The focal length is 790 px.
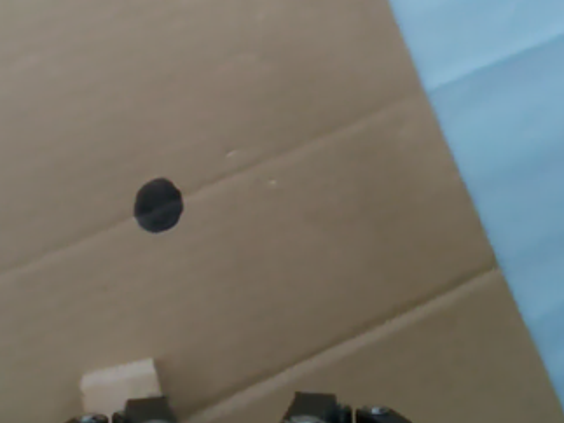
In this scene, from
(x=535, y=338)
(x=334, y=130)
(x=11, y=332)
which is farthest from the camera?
(x=535, y=338)

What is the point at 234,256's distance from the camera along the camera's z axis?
1.109 feet

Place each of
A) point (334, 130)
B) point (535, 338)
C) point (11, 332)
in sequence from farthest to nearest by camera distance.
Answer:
point (535, 338), point (334, 130), point (11, 332)

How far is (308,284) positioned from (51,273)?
109 mm

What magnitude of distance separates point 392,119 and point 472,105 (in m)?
0.041

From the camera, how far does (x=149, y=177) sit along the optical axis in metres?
0.330

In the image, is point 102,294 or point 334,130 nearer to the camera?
point 102,294

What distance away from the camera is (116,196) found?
0.327m

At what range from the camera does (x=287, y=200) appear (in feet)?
1.129

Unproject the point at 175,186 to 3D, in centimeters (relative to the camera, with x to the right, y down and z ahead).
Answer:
(-4.5, -1.1, 33.3)

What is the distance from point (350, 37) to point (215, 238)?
0.108 metres

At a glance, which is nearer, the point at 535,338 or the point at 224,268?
the point at 224,268

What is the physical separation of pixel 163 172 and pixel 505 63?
16.9 centimetres

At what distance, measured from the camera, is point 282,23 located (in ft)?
1.132

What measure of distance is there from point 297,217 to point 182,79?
0.255 ft

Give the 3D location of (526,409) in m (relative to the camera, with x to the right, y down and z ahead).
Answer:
(0.111, 0.090, 0.369)

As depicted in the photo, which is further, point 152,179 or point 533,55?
point 533,55

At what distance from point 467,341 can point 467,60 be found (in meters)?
0.129

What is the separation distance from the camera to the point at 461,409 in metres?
0.361

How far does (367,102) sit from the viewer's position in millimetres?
354

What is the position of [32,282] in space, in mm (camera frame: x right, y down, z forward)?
(-102, 29, 319)

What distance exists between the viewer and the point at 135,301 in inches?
12.92

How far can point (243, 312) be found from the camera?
1.110ft
